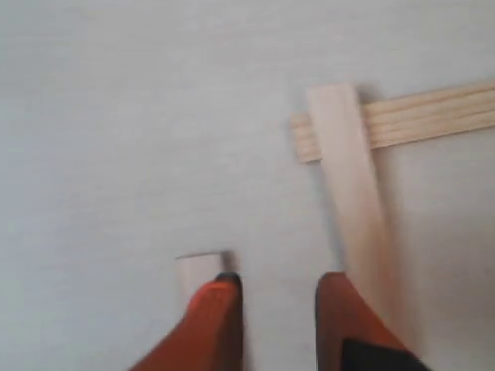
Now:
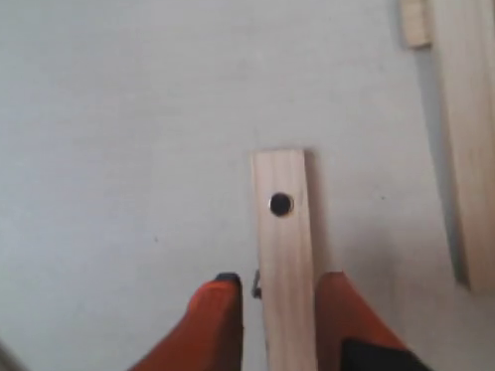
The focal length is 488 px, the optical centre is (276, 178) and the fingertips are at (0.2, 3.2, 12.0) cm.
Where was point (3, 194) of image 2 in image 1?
out of view
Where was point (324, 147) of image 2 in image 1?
[238, 250]
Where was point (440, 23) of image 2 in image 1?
[322, 140]
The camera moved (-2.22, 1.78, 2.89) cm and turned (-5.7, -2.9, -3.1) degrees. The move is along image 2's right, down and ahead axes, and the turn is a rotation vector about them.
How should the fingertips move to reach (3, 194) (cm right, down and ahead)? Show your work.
Match in image 1: out of view, so can't triangulate
Depth by eye ~ 16.0 cm
Right of the camera ~ -8.8 cm
Down from the camera ~ 0.5 cm
Offset = (right, down, depth) - fingertips = (-8.8, 0.5, 16.0) - (0.2, 3.2, 12.0) = (-9.0, -2.7, 4.0) cm
Between the fingers? no
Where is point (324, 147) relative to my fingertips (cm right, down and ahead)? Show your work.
Match in image 1: (238, 250)
Lens distortion: small
Without the rotation = (238, 250) rotated by (5.7, 2.9, 3.1) degrees = (261, 199)
Disparity in x = 261 - 324 = -63 px
Pixels from centre = 261 - 276 = -15 px
Depth = (focal length * move right - pixels from centre * move ahead) / disparity = (488 * (-2.22) - (-15) * 2.89) / (-63) = (-1083.36 - (-43.35)) / (-63) = -1040.01 / (-63) = 16.5 cm
Right of the camera = (x - centre x) * depth / focal length = (324 - 276) * 16.5 / 488 = 1.6 cm
Down from the camera = (y - centre y) * depth / focal length = (147 - 178) * 16.5 / 488 = -1.0 cm
Offset = (right, down, depth) - fingertips = (1.6, -1.0, 16.5) - (0.2, 3.2, 12.0) = (1.4, -4.2, 4.5) cm
Between the fingers? no
